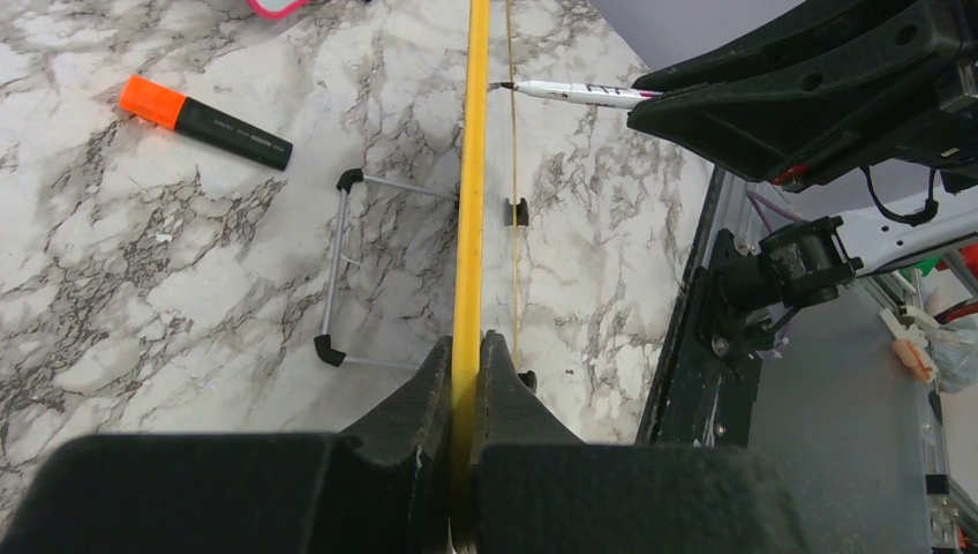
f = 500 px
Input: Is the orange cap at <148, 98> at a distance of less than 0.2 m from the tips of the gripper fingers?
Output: nope
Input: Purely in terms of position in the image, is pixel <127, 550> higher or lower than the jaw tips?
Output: lower
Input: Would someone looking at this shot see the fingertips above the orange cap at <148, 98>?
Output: nope
